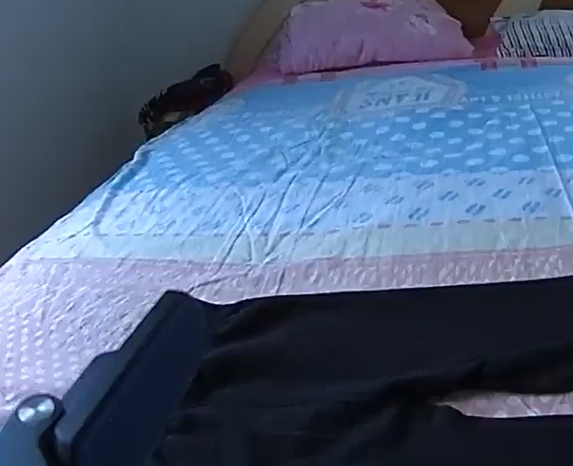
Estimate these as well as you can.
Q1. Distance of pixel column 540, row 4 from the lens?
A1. 167.3 cm.

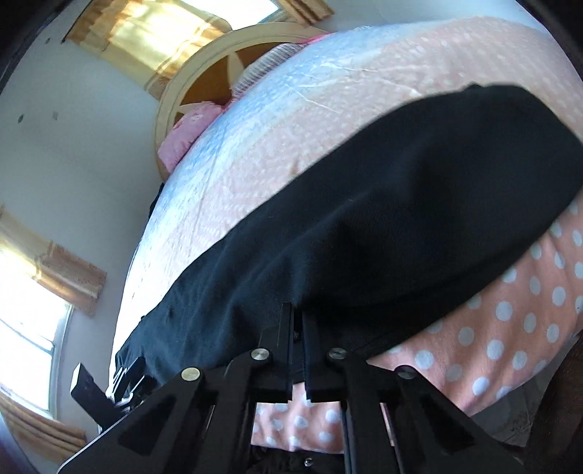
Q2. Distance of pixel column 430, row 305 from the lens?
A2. 9.7 cm.

